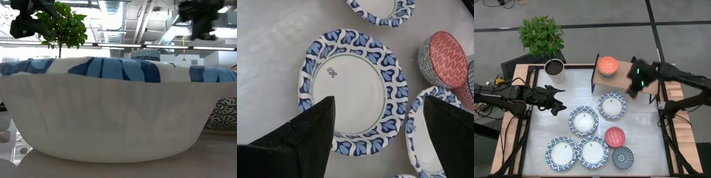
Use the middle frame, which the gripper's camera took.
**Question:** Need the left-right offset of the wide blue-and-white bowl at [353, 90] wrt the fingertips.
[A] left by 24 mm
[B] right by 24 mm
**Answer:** A

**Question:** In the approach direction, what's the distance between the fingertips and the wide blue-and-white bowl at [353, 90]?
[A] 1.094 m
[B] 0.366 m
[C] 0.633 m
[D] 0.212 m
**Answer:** D

